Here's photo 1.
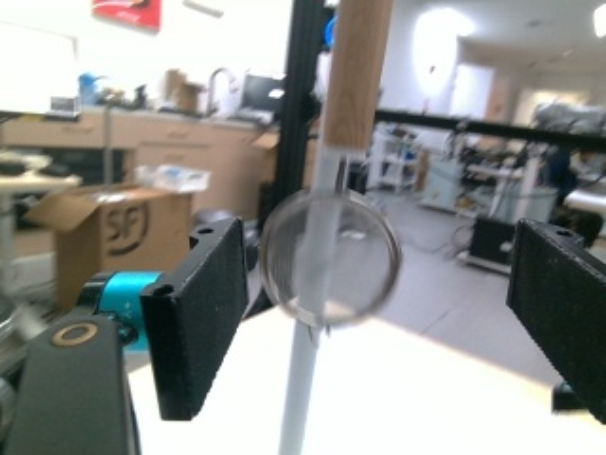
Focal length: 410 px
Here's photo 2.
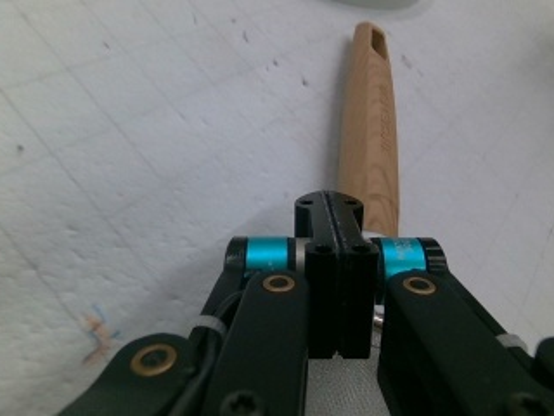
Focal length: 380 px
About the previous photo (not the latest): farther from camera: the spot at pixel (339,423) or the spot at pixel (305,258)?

The spot at pixel (339,423)

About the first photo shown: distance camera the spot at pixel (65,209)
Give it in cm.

164 centimeters

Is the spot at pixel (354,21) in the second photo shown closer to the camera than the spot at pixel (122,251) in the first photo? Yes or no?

Yes

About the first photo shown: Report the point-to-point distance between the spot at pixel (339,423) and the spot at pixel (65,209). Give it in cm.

155 centimeters

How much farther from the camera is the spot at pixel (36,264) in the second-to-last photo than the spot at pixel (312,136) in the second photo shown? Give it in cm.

225 centimeters

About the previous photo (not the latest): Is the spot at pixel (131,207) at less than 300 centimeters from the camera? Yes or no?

Yes

